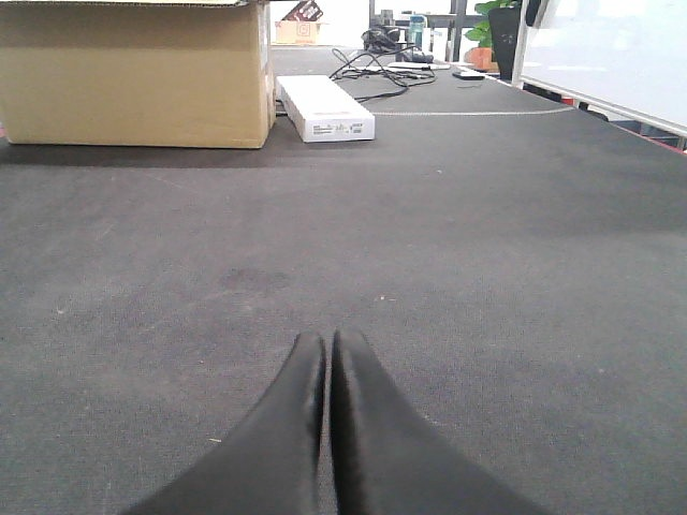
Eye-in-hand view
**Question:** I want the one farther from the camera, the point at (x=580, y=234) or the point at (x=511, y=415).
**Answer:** The point at (x=580, y=234)

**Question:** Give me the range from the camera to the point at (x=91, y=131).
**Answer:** About 951 millimeters

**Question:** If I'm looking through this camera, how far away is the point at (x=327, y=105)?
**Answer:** About 1116 millimeters

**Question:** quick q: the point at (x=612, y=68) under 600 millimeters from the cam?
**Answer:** No

